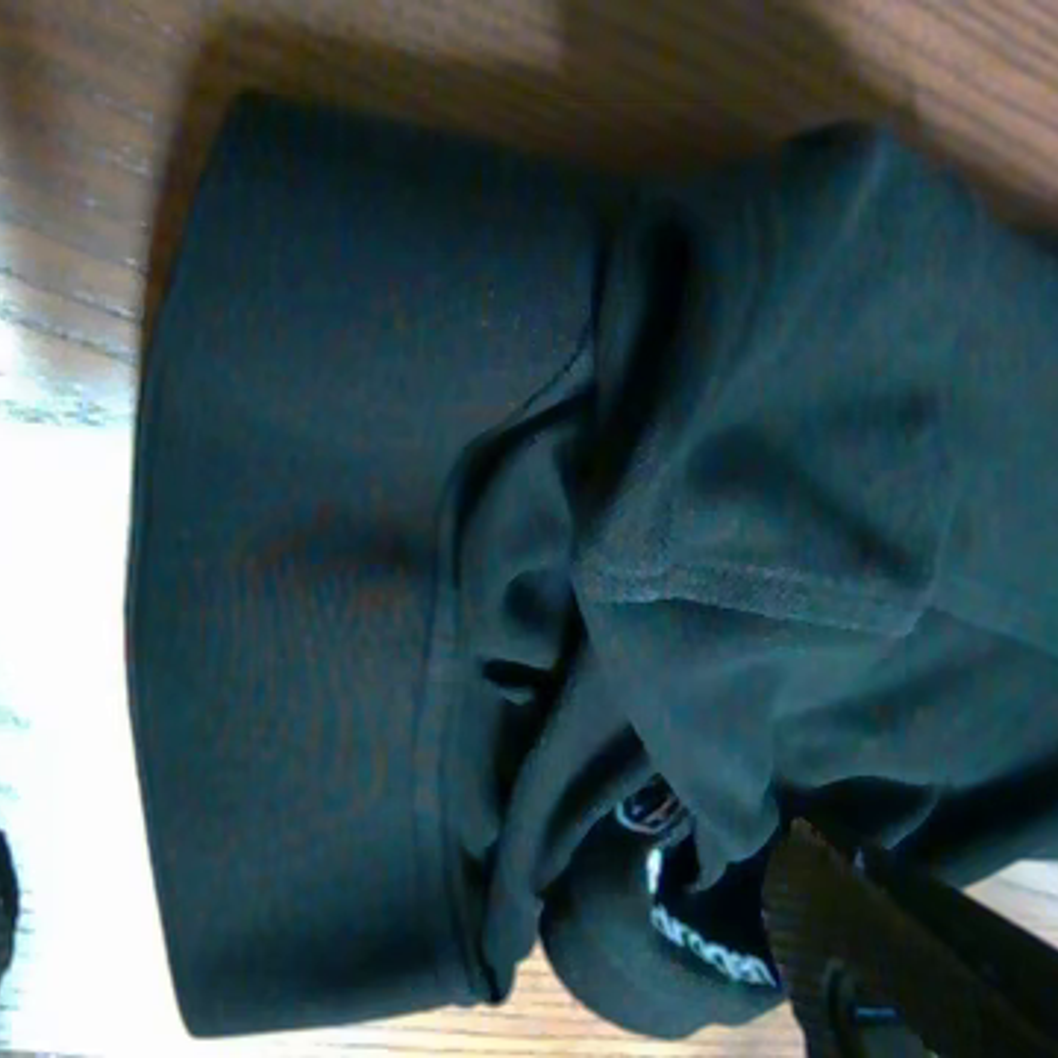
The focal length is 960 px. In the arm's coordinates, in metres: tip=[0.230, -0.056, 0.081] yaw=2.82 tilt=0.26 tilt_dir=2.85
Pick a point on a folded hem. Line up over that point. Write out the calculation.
Folded hem: pixel (301, 589)
Where the gripper would land: (271, 523)
Error right in the image: about 0.004 m
Error up in the image: about -0.012 m
Image right, in the arm's axes = (cos(yaw), sin(yaw)) = (cos(2.82), sin(2.82)) = (-0.949, 0.316)
Image up, in the arm's axes = (-sin(yaw), cos(yaw)) = (-0.316, -0.949)
Move = error right * image right + error up * image up = 0.004 * (-0.949, 0.316) + (-0.012) * (-0.316, -0.949) = (0.000, 0.013) m
New position = tip + move = (0.230, -0.056) + (0.000, 0.013) = (0.230, -0.043) m
Distance to move = sqrt(0.000^2 + 0.013^2) = 0.013 m
Already lined up (within 0.02 m)? 0.013 < 0.02, so yes
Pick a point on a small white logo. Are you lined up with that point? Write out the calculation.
Small white logo: pixel (697, 941)
Where the gripper would land: (271, 523)
Error right in the image: about 0.086 m
Error up in the image: about -0.099 m
Image right, in the arm's axes = (cos(yaw), sin(yaw)) = (cos(2.82), sin(2.82)) = (-0.949, 0.316)
Image up, in the arm's axes = (-sin(yaw), cos(yaw)) = (-0.316, -0.949)
Move = error right * image right + error up * image up = 0.086 * (-0.949, 0.316) + (-0.099) * (-0.316, -0.949) = (-0.050, 0.121) m
New position = tip + move = (0.230, -0.056) + (-0.050, 0.121) = (0.180, 0.065) m
Distance to move = sqrt((-0.050)^2 + 0.121^2) = 0.131 m
Lined up (within 0.02 m)? 0.131 >= 0.02, so no
